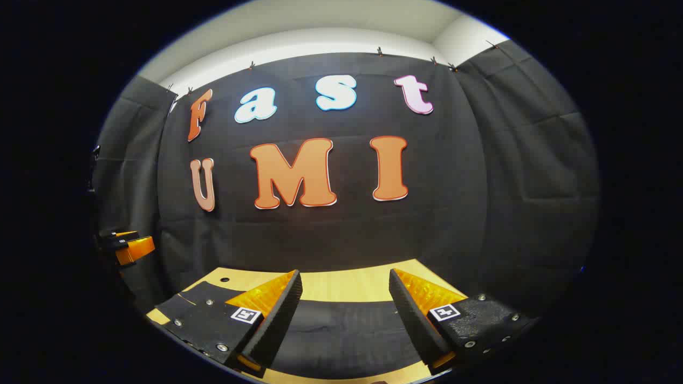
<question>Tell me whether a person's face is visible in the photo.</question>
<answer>No, there isn't one.</answer>
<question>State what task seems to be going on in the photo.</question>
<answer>No clear task; the gripper is open and empty.</answer>
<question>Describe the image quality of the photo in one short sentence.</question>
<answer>It is a fisheye view with strong curved distortion and black surrounding the round image.</answer>
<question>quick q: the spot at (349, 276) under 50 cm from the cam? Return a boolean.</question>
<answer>false</answer>
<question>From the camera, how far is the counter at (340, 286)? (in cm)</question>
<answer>Estimated at 61.9 cm.</answer>
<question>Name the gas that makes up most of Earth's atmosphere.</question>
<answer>Nitrogen</answer>
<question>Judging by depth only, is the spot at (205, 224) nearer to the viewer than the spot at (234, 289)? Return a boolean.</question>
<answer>false</answer>
